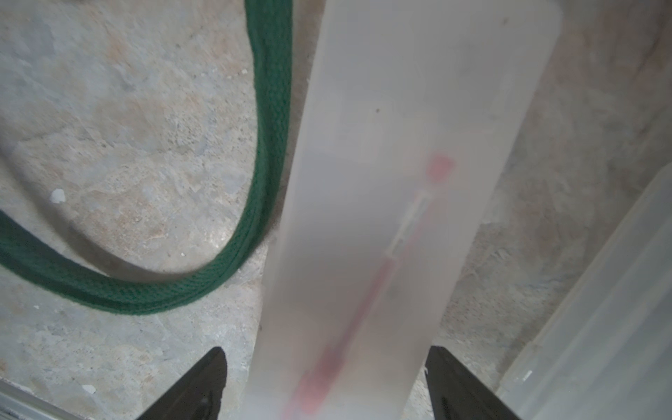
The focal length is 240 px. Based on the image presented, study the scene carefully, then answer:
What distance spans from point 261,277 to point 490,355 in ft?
0.39

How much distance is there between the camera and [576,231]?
0.10 m

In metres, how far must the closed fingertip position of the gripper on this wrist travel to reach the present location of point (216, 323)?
0.07

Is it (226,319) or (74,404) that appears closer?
(226,319)

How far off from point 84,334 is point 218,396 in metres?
0.11

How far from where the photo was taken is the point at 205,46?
9.9 cm

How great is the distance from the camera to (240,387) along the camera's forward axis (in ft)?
0.44

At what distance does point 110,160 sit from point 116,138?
0.01 m

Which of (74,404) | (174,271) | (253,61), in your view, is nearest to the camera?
(253,61)

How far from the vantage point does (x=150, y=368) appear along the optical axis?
136mm

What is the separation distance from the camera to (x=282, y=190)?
108 mm

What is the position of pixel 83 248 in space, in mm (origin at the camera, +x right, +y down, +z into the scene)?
(-128, 15, 123)

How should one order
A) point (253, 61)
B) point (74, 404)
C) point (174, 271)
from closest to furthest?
point (253, 61) < point (174, 271) < point (74, 404)

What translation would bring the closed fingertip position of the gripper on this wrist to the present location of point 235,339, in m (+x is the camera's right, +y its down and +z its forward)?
(-0.051, 0.010, 0.032)

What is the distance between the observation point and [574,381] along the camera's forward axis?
11.6cm

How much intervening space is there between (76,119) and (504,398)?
24.6cm

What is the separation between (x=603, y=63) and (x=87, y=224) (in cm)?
23.6

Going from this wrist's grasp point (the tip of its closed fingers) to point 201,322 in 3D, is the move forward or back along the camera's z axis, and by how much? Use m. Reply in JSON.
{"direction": "forward", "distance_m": 0.032}

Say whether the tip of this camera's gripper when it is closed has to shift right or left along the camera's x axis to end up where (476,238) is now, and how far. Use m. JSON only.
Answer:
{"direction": "right", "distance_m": 0.066}

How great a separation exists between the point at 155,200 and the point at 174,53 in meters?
0.06

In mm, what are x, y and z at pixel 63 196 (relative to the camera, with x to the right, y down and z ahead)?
(-133, -11, 118)

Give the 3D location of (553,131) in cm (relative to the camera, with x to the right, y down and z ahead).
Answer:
(9.1, -3.3, 9.5)

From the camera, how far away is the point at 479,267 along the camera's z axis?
10.8 centimetres

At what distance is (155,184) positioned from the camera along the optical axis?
0.11 m

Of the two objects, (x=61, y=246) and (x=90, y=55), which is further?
(x=61, y=246)

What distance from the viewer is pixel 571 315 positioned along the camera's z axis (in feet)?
0.36

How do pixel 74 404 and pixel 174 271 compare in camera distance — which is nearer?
pixel 174 271
